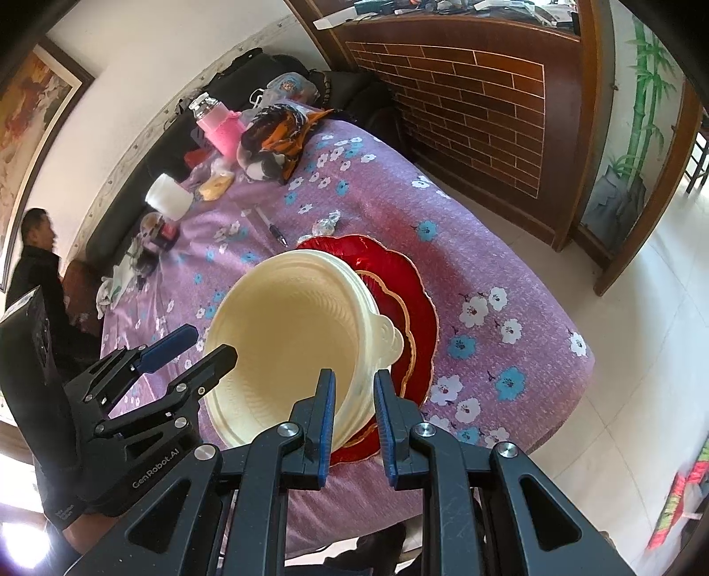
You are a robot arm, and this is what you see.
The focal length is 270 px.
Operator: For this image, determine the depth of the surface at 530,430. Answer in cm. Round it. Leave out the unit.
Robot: 16
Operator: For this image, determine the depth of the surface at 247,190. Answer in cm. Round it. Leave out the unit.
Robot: 44
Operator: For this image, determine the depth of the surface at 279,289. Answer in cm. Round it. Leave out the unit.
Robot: 19
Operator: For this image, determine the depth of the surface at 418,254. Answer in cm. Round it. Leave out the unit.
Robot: 25
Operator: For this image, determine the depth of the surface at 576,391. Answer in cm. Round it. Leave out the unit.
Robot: 16
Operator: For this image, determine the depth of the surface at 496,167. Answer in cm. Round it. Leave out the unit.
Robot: 80
